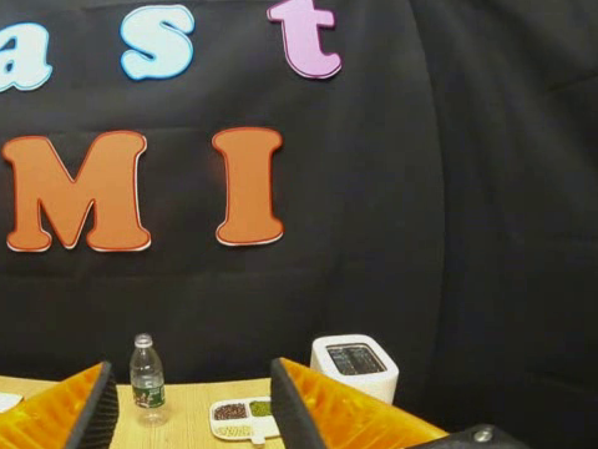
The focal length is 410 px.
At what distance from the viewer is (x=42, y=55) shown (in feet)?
2.52

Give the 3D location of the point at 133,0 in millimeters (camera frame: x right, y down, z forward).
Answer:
(-408, -690, 848)

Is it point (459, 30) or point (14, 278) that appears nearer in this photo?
point (14, 278)

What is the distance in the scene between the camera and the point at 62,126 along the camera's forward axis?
78.7 cm

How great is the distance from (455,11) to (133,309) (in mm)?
1294

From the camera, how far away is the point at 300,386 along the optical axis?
0.399ft

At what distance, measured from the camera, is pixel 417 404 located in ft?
3.48

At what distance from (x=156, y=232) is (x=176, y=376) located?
0.41m

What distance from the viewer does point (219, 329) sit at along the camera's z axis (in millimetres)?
906

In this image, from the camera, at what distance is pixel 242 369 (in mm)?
924

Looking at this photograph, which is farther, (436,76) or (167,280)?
(436,76)

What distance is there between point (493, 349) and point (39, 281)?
1.13 meters

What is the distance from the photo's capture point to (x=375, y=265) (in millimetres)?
1016

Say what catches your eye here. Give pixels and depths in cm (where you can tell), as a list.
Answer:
- water bottle (146,376)
- white box appliance (353,363): 63.0 cm
- small divided dish (243,415): 66.5 cm

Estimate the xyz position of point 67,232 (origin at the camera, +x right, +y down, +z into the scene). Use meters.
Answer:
(-0.516, 0.029, 0.789)

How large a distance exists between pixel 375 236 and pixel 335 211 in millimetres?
133

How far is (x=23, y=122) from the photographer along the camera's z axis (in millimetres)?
753
